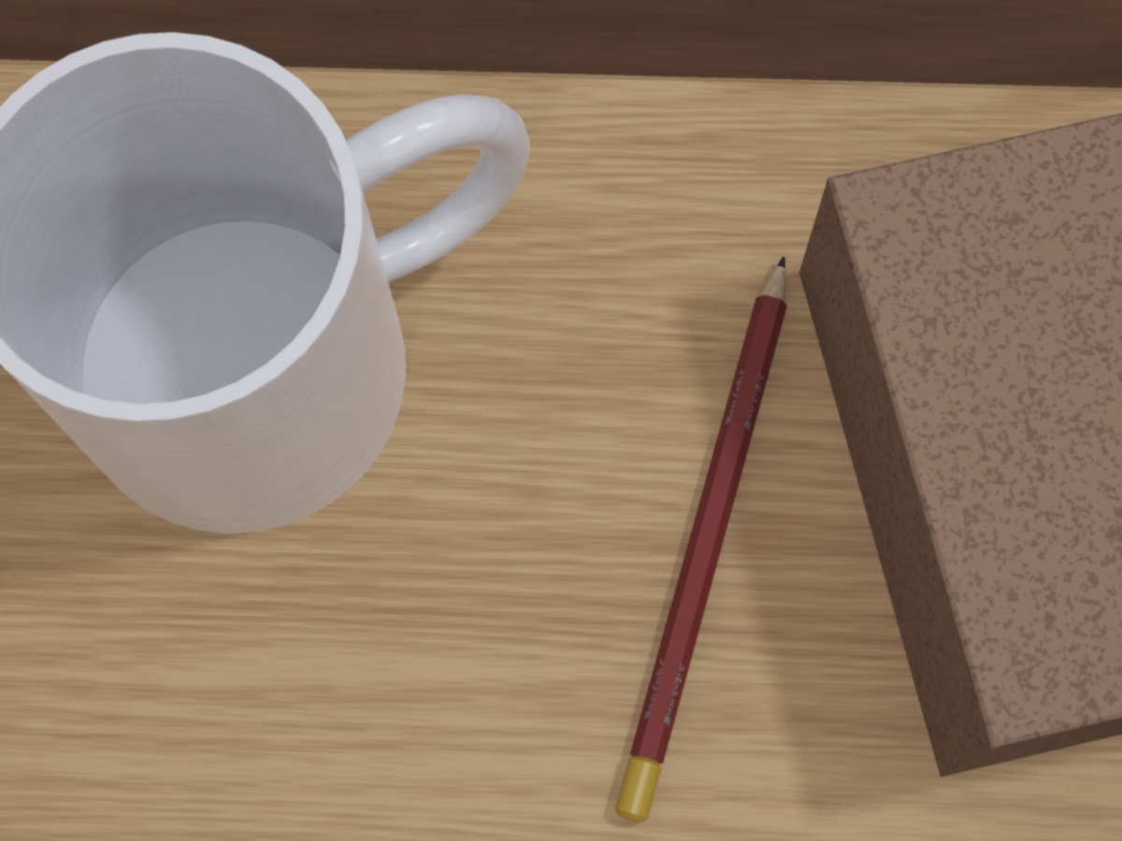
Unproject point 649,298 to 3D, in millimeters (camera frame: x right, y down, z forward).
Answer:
(20, -27, 447)

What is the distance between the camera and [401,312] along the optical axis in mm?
447

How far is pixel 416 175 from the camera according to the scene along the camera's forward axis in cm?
45.6

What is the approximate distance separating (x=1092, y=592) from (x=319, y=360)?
149mm

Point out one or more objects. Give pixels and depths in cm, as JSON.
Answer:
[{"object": "pencil", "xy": [702, 551], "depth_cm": 42.4}]

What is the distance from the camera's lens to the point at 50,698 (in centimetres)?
42.4

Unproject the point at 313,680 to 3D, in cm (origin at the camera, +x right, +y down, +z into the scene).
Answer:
(-5.3, 5.6, 42.4)

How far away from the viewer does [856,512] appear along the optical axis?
1.421 feet

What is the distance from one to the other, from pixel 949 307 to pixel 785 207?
7.6 centimetres

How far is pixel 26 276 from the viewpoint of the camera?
0.394m

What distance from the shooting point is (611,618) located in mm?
427

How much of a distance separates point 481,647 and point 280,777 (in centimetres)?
5.0

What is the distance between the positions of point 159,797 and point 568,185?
0.162 metres

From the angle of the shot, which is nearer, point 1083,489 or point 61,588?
point 1083,489

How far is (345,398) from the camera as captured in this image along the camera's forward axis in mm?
388

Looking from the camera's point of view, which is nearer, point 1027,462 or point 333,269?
point 1027,462

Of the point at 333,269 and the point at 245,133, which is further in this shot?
the point at 333,269

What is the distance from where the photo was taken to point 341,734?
421mm
